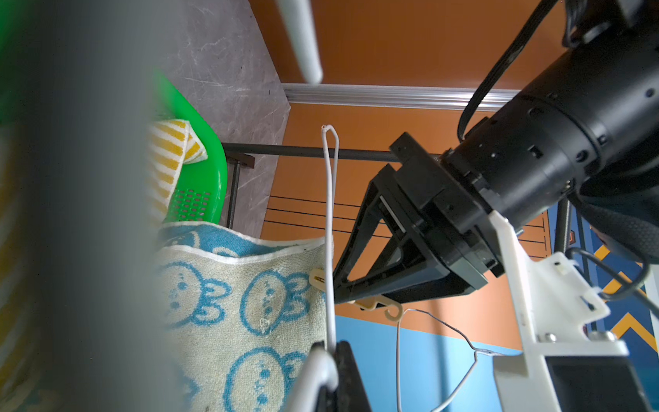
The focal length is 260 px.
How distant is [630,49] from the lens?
0.12 meters

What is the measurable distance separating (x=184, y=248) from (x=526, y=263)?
245 millimetres

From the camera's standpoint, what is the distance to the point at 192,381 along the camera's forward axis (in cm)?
16.9

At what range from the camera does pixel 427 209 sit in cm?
13.8

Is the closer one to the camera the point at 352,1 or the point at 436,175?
the point at 436,175

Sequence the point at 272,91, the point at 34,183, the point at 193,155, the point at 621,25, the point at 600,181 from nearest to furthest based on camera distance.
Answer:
1. the point at 34,183
2. the point at 621,25
3. the point at 600,181
4. the point at 193,155
5. the point at 272,91

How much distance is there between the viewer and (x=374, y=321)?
64.9 cm

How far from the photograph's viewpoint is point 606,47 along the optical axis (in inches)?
4.80

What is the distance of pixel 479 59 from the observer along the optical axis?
2.192ft

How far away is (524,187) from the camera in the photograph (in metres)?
0.13

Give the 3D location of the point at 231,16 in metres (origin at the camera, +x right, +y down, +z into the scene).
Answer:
(-0.196, -0.352, 0.522)

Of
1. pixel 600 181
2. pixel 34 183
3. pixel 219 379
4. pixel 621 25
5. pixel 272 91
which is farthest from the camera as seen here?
pixel 272 91

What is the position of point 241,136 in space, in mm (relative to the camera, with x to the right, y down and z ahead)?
(-202, -149, 603)

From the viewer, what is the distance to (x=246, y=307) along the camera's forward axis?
0.20 m

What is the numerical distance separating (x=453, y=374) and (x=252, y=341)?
588 millimetres

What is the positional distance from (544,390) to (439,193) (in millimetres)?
82

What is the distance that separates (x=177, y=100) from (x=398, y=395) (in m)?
0.68

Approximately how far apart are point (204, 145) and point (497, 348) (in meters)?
0.71

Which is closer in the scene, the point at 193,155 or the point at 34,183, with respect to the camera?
the point at 34,183

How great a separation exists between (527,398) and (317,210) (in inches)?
26.30

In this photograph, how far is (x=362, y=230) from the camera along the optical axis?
0.575ft

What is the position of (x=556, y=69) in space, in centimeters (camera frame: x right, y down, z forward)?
(11.7, -6.6, 13.4)

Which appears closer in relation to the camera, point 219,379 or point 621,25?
point 621,25
